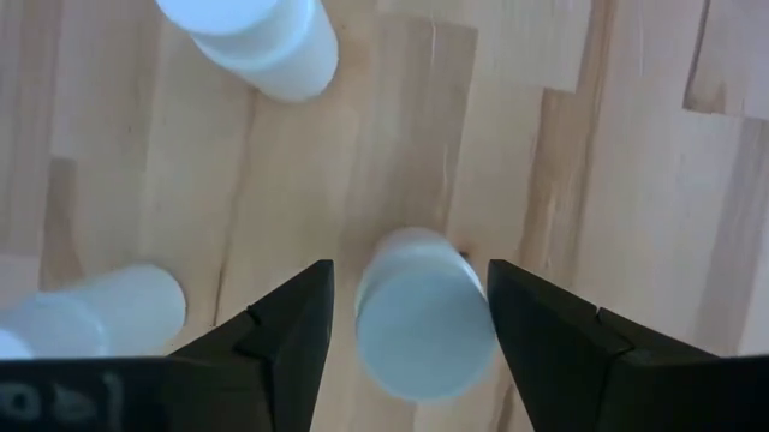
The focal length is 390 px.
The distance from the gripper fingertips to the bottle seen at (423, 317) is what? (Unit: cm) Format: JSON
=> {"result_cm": 1.3}
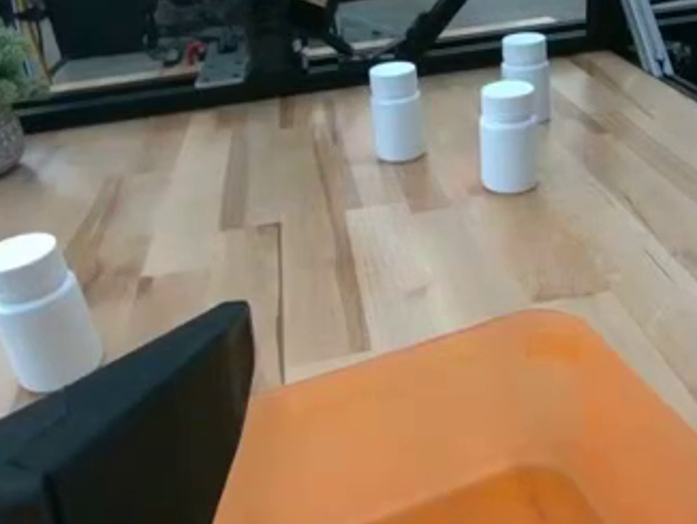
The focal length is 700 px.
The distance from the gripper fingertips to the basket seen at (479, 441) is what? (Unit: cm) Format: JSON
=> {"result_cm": 18.8}
